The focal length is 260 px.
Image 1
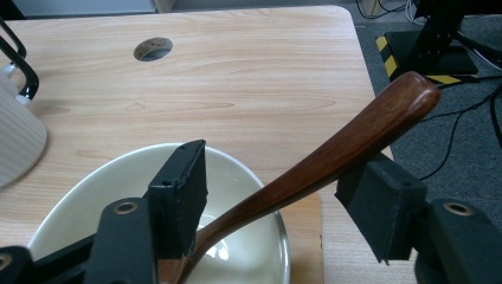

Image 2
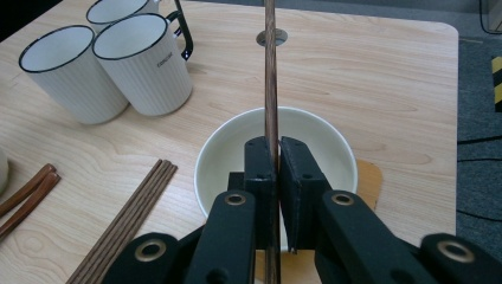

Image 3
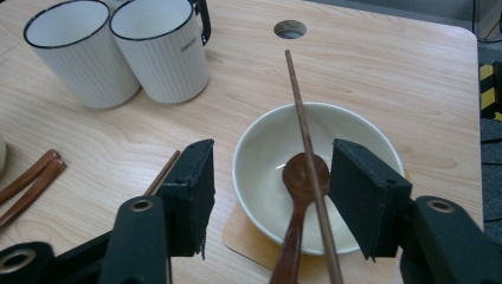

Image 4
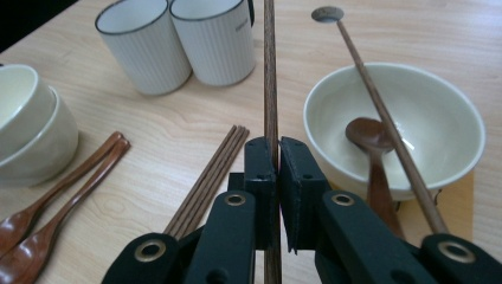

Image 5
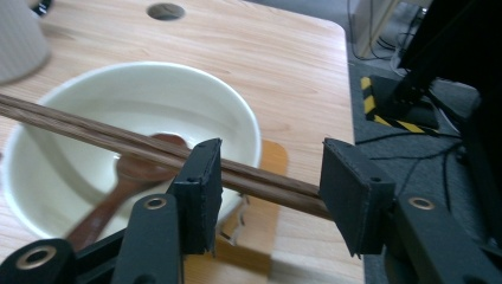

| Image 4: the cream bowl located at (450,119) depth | 19.9 cm |
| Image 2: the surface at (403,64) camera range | 33.0 cm |
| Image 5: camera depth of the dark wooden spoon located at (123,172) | 14.0 cm |
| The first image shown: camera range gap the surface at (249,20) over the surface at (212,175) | 18.7 cm |
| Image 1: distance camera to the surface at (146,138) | 24.0 cm |
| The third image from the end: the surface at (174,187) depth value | 7.1 cm |
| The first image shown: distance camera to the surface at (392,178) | 7.3 cm |
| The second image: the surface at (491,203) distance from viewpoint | 78.2 cm |
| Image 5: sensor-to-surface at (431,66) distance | 106.4 cm |
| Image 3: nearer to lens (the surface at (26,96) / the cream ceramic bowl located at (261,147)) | the cream ceramic bowl located at (261,147) |
